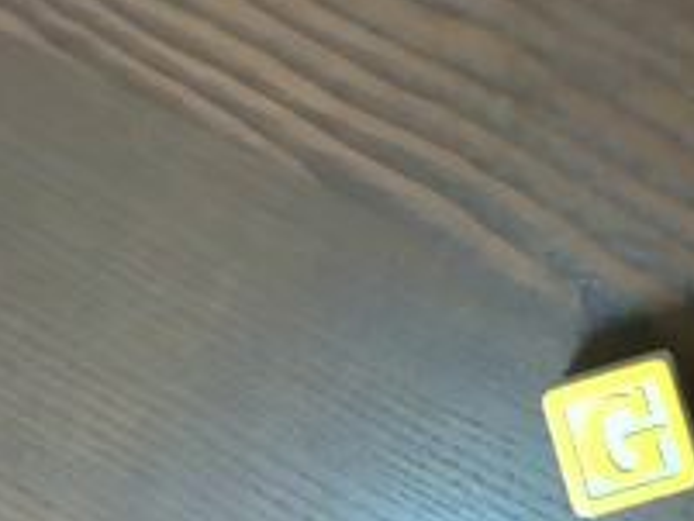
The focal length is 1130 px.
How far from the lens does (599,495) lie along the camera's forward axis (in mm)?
251

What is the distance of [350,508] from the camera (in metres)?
0.300

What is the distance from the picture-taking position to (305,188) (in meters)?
0.306

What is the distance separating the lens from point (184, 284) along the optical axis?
315 millimetres

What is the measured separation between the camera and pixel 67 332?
32.5 centimetres

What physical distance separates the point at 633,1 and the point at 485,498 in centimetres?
13.3

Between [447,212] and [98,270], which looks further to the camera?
[98,270]

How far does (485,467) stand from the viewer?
29.0cm

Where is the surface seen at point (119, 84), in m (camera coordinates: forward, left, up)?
(0.322, 0.058, 0.047)

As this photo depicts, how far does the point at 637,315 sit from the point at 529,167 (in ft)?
0.155

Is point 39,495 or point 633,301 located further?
point 39,495

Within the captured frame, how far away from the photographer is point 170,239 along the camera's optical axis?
31.7 cm

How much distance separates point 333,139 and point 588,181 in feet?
0.224

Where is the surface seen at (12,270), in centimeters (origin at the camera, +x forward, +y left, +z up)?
(33.0, 8.6, -0.2)

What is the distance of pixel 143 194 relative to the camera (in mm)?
319

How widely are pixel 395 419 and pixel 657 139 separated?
9.9 centimetres

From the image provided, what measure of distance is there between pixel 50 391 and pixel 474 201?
0.124 m

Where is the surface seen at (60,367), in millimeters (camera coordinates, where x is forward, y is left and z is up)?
(325, 72, -28)

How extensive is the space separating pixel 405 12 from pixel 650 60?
6.6cm

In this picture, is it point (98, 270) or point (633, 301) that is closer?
point (633, 301)

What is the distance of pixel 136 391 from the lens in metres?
0.319
